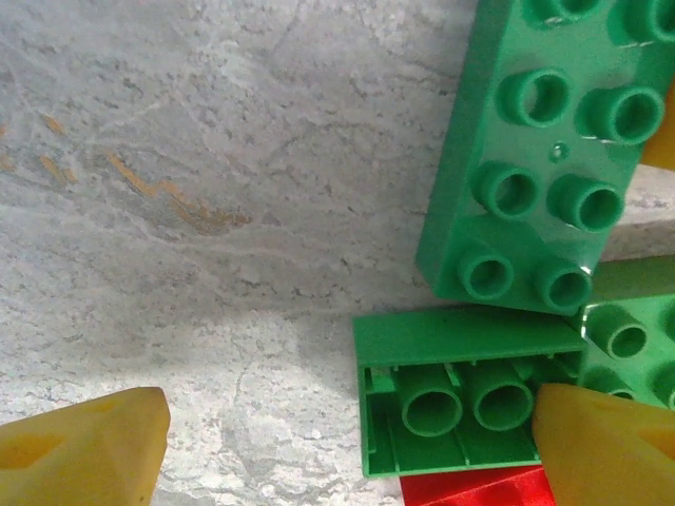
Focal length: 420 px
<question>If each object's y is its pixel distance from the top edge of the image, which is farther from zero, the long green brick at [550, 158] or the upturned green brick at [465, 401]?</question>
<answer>The upturned green brick.</answer>
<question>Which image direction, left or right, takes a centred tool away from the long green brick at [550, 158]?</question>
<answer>Left.</answer>
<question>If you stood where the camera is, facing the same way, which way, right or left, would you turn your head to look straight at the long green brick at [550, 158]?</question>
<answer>Right.</answer>
